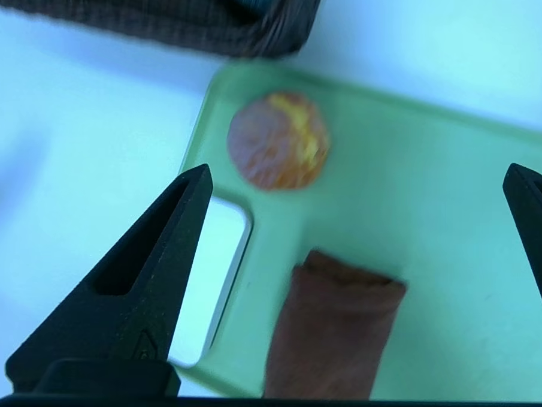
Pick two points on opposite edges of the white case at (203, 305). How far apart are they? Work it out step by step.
Actual size: about 13.3 cm
Opposite edges: (186, 367), (233, 203)
Size in pixels = sqrt((233 - 186)^2 + (367 - 203)^2) = 171 px
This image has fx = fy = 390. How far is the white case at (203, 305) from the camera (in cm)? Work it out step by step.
Distance = focal length * actual size / size in pixels = 390 * 13.3 / 171 = 30.3 cm
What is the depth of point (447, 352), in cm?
28.3
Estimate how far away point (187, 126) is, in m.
0.357
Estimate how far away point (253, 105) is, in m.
0.290
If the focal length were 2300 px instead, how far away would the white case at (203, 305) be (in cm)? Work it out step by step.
Distance = focal length * actual size / size in pixels = 2300 * 13.3 / 171 = 178.9 cm
